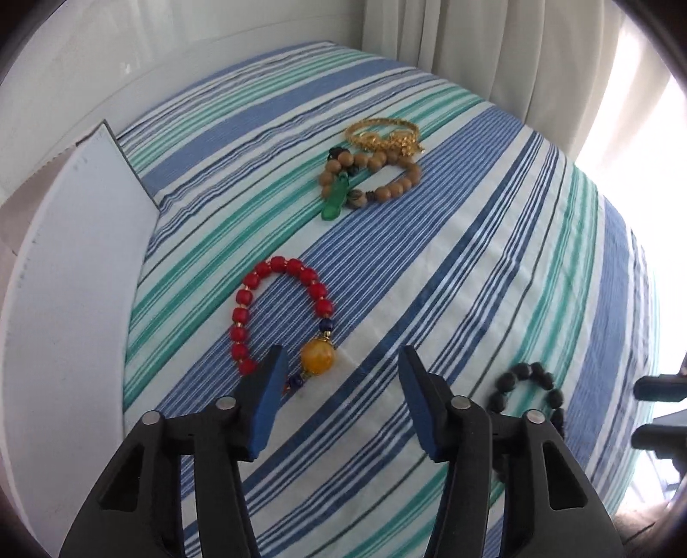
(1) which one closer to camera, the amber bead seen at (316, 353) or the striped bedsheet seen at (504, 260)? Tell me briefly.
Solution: The amber bead is closer.
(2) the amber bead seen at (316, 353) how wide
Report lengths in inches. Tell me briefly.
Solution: 0.7 inches, roughly.
